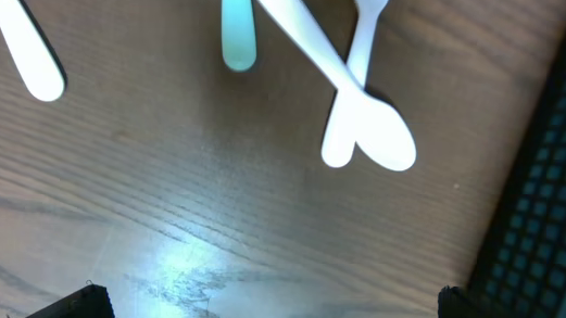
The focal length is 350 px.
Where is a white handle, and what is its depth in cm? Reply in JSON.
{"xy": [24, 47], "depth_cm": 22.2}
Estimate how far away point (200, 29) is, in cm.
23.2
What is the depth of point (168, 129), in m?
0.24
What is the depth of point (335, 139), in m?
0.24
